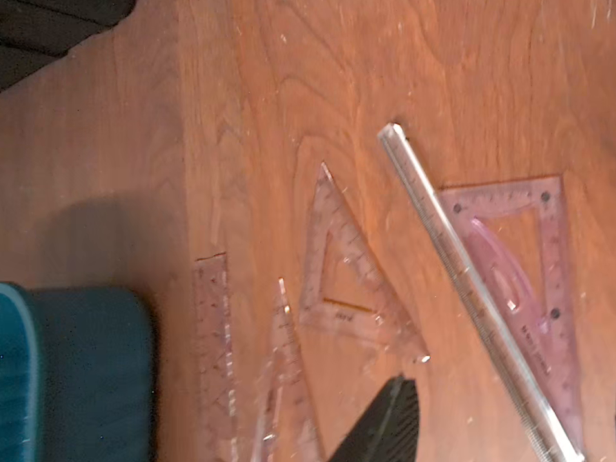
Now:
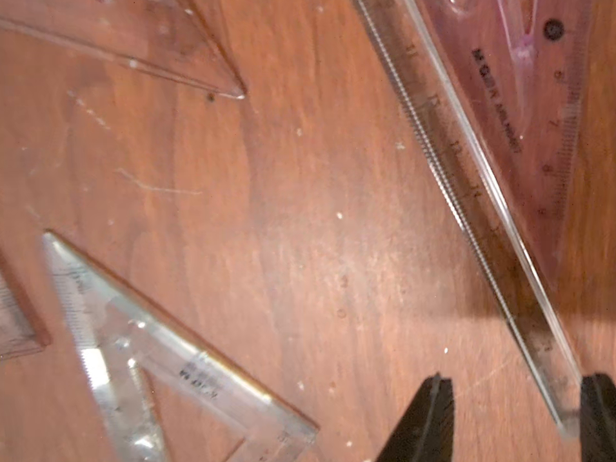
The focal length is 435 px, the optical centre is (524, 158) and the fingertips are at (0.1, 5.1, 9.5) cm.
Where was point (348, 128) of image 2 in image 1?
[471, 371]
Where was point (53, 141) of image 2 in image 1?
[352, 388]
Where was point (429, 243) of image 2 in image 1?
[512, 437]
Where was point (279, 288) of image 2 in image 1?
out of view
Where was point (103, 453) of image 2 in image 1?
out of view
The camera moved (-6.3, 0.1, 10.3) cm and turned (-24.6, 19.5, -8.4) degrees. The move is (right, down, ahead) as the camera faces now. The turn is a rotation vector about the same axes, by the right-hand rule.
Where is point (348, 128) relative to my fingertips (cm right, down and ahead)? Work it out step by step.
Match in image 1: (471, 371)
Lens distortion: small
Corrected for the turn = (471, 371) rotated by (24.6, -19.5, 8.4) degrees = (302, 159)
Disparity in x = 302 − 348 = -46 px
Pixels from centre = 302 − 524 = -222 px
Depth = (focal length × move right − pixels from centre × move ahead) ÷ disparity = (435 × (-6.3) − (-222) × 10.3) ÷ (-46) = (-2740.5 − (-2286.6)) ÷ (-46) = -453.9 ÷ (-46) = 9.9 cm
Right of the camera = (x − centre x) × depth ÷ focal length = (348 − 524) × 9.9 ÷ 435 = -4.0 cm
Down from the camera = (y − centre y) × depth ÷ focal length = (128 − 158) × 9.9 ÷ 435 = -0.7 cm
Offset = (right, down, depth) − fingertips = (-4.0, -0.7, 9.9) − (0.1, 5.1, 9.5) = (-4.1, -5.8, 0.4) cm
Would closing now pinch that exact spot? no
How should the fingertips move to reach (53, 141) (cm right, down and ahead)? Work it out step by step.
Match in image 1: (352, 388)
Lens distortion: small
Corrected for the turn = (352, 388) rotated by (24.6, -19.5, 8.4) degrees = (158, 167)
Disparity in x = 158 − 53 = 105 px
Pixels from centre = 158 − 524 = -366 px
Depth = (focal length × move right − pixels from centre × move ahead) ÷ disparity = (435 × (-6.3) − (-366) × 10.3) ÷ 105 = (-2740.5 − (-3769.8)) ÷ 105 = 1029.3 ÷ 105 = 9.8 cm
Right of the camera = (x − centre x) × depth ÷ focal length = (53 − 524) × 9.8 ÷ 435 = -10.6 cm
Down from the camera = (y − centre y) × depth ÷ focal length = (141 − 158) × 9.8 ÷ 435 = -0.4 cm
Offset = (right, down, depth) − fingertips = (-10.6, -0.4, 9.8) − (0.1, 5.1, 9.5) = (-10.7, -5.5, 0.3) cm
Would closing now pinch that exact spot? no
